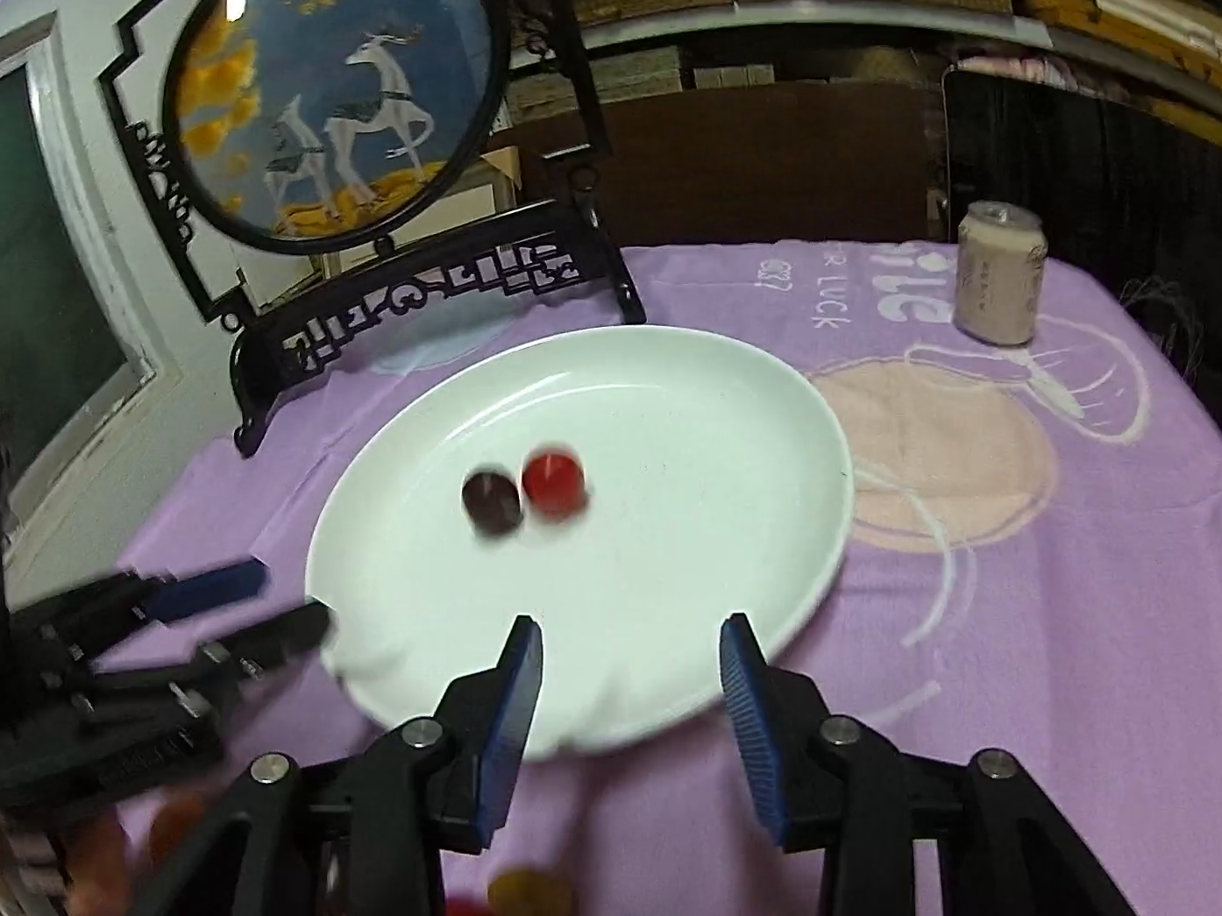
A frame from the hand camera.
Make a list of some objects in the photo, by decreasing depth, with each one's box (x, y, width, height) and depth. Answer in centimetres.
1. beige drink can: [955, 202, 93, 145], 25.8 cm
2. white plate: [307, 326, 548, 433], 25.2 cm
3. red ball: [522, 450, 64, 70], 24.1 cm
4. dark brown ball: [462, 469, 61, 67], 24.1 cm

